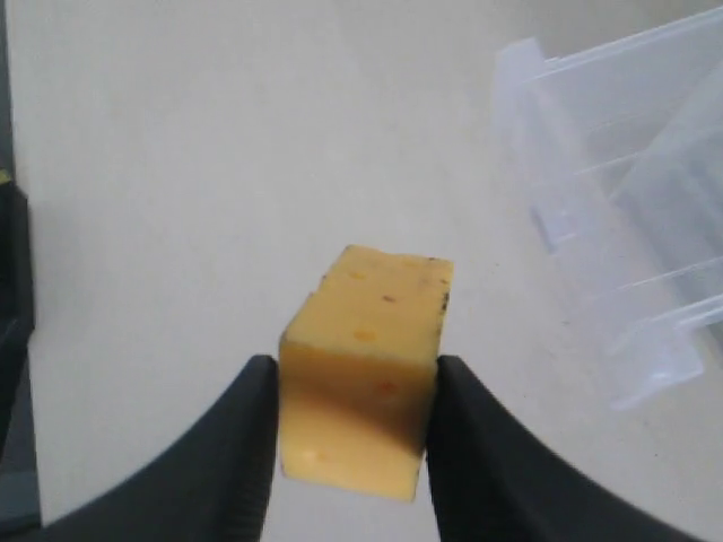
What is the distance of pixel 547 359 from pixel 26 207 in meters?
0.402

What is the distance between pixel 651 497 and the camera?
13.84 inches

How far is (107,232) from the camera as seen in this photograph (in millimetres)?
438

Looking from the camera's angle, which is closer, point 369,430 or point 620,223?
point 369,430

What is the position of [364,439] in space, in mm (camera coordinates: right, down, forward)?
(1, 41, 120)

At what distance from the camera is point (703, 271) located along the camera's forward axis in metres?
0.405

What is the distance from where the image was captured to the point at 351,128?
0.493 meters

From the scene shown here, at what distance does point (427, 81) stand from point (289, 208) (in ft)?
0.607

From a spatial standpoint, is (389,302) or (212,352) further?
(212,352)

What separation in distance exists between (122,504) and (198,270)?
371 mm

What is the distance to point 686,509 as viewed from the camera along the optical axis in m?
0.348

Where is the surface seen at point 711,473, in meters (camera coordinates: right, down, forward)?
(0.225, 0.145, 0.359)

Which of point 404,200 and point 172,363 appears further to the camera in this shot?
point 404,200

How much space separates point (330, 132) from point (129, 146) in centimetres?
17.2

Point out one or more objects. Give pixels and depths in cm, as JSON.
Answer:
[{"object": "yellow sponge", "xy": [371, 323], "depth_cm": 11.9}]

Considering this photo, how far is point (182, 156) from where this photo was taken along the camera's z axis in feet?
1.561

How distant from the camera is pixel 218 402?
0.309 ft

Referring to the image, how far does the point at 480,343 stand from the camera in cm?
39.8
